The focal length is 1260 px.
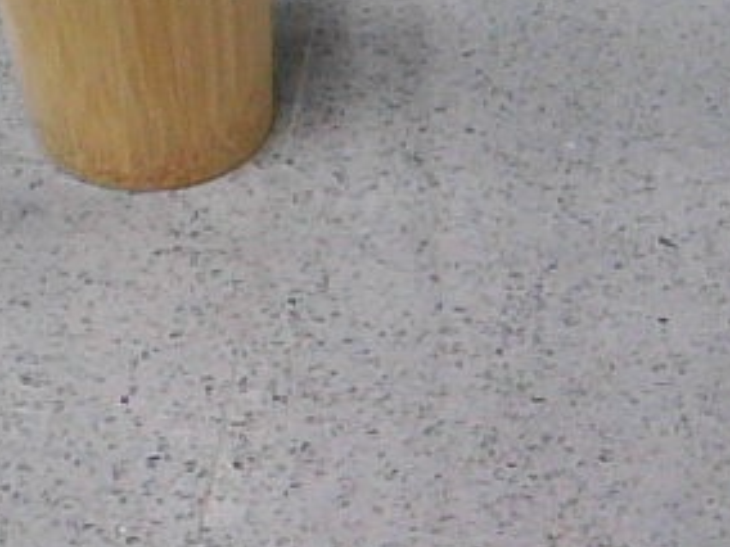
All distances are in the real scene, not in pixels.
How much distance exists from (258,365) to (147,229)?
6.6 cm

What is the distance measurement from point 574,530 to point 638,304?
0.08 metres

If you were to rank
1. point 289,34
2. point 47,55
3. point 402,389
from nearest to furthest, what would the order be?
point 402,389
point 47,55
point 289,34

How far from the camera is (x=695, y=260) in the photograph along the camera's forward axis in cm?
38.3

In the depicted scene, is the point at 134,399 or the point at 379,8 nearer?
the point at 134,399

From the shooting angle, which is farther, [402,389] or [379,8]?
[379,8]

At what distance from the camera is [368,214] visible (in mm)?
396

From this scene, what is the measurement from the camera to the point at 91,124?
38.2cm

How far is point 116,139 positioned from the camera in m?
0.39

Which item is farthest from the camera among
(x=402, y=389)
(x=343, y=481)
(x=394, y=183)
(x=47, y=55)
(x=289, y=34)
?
(x=289, y=34)

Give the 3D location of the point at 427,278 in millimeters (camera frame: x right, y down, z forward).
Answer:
(19, 2, 376)

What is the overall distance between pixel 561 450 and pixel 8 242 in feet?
0.58

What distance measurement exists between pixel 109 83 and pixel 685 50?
0.21 m

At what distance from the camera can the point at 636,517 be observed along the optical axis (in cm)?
31.5

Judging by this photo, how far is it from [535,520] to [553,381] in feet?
0.15

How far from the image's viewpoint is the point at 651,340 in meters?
0.36

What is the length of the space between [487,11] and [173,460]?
0.757 feet

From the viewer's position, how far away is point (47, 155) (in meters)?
0.41

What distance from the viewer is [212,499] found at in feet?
1.04

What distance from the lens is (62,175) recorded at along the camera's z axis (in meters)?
0.41

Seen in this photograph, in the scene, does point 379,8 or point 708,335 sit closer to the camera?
point 708,335

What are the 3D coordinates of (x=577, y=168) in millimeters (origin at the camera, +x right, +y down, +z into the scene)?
(69, -34, 414)

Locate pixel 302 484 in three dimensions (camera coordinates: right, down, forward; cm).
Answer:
(-1.6, 5.4, 32.1)
